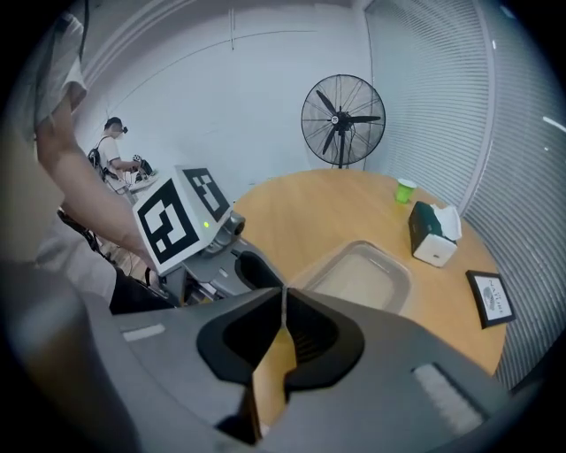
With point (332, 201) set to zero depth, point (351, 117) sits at 37 cm.
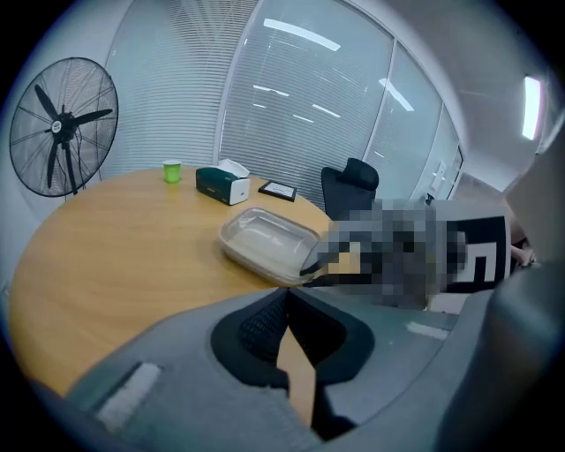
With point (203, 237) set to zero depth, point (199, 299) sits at -9 cm.
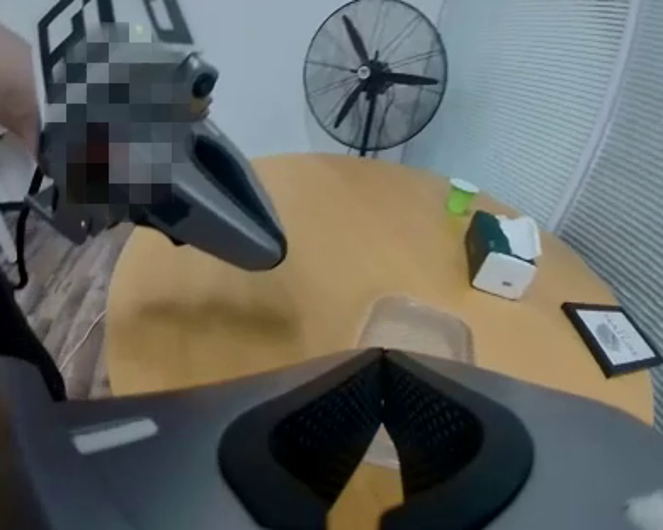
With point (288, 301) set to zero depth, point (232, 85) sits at 96 cm.
